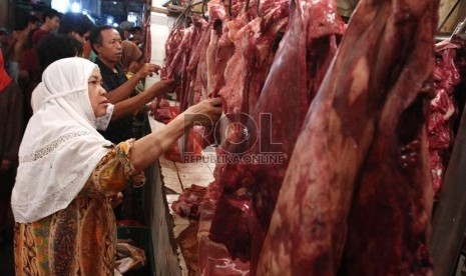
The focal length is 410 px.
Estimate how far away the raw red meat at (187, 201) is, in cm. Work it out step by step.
Edge pixels: (193, 184), (183, 217)
True size ≈ 26.4 cm
Size in pixels = √((193 - 183)² + (217 - 184)²) = 34 px
Depth = focal length × true size / size in pixels = 410 × 26.4 / 34 = 318.4 cm
